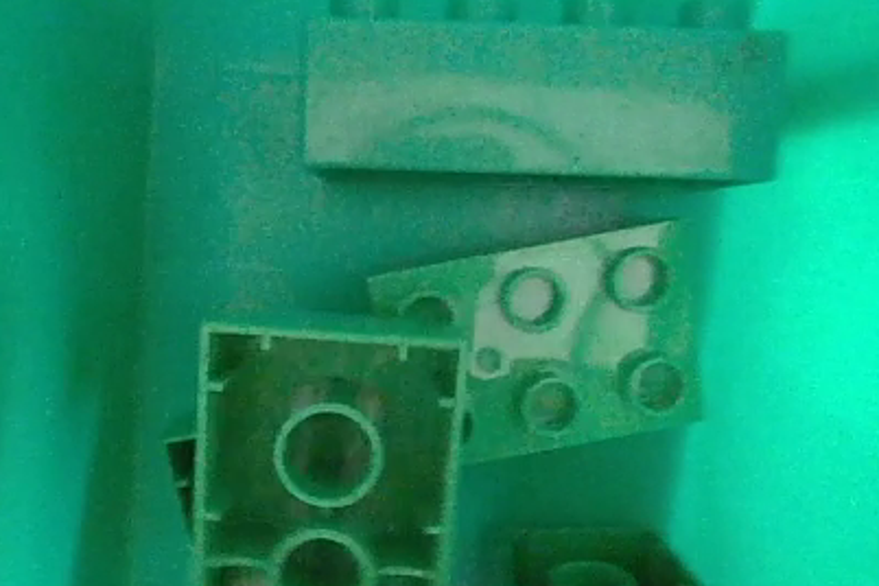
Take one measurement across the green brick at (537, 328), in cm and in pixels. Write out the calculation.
Real size ≈ 3.1 cm
Opposite edges: (523, 248), (560, 448)
Size in the image = sqrt((560 - 523)^2 + (448 - 248)^2) = 203 px
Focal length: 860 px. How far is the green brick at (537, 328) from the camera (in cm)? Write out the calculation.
Distance = focal length * real size / size in the image = 860 * 3.1 / 203 = 13.1 cm
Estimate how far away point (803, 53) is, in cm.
12.9
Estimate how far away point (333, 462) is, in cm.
10.8
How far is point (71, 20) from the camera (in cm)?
10.6
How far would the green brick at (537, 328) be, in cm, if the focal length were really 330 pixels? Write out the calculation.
Distance = focal length * real size / size in the image = 330 * 3.1 / 203 = 5.0 cm
